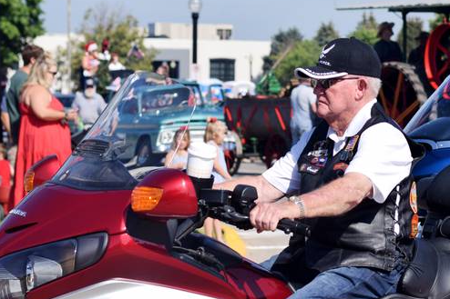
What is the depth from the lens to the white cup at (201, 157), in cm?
457.8
